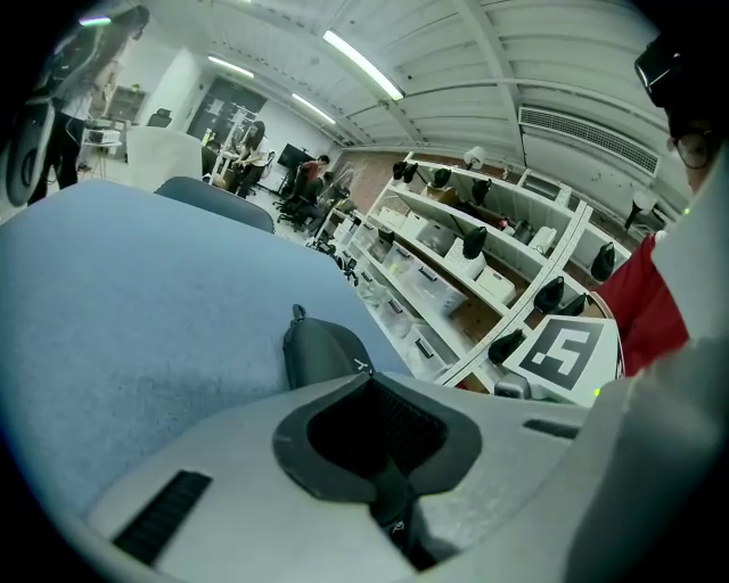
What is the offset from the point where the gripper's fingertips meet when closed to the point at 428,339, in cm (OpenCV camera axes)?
(51.2, 36.7, 123.5)

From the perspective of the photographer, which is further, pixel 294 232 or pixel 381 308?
pixel 294 232

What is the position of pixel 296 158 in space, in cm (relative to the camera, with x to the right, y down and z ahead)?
(-214.5, -405.7, 438.8)

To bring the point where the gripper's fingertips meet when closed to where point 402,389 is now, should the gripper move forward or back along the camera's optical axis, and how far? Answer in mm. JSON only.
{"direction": "back", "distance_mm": 28}

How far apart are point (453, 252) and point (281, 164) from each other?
5.621m

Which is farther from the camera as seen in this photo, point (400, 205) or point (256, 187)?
point (256, 187)

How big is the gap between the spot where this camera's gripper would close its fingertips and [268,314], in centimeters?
14.4

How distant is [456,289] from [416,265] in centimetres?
40.3

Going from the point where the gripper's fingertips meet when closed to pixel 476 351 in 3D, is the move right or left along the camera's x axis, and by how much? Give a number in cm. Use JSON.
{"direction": "right", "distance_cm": 78.6}

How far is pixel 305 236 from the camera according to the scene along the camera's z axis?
3.398 metres

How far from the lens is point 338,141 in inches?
174.65

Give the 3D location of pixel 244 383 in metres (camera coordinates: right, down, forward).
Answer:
(-0.096, 0.075, 0.110)

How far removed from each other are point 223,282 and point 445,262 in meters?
1.509

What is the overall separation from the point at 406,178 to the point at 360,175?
2492 mm

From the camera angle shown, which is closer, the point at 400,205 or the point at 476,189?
the point at 476,189

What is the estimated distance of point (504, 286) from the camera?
1.030 metres

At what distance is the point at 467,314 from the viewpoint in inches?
60.77

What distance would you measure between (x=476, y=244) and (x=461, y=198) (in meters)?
1.022

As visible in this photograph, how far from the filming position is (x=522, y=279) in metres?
1.369

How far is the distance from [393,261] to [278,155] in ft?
17.386

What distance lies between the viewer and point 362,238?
2236mm

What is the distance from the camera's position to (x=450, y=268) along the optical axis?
53.34 inches

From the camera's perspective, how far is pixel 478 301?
1.496 m

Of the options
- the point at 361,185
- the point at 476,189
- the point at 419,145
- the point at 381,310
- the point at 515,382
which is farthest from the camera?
the point at 361,185

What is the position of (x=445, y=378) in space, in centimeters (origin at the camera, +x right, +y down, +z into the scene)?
(61.4, 68.9, 116.7)

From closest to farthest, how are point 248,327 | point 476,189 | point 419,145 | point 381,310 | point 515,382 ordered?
point 515,382 → point 248,327 → point 476,189 → point 381,310 → point 419,145

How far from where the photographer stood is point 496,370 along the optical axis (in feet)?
3.235
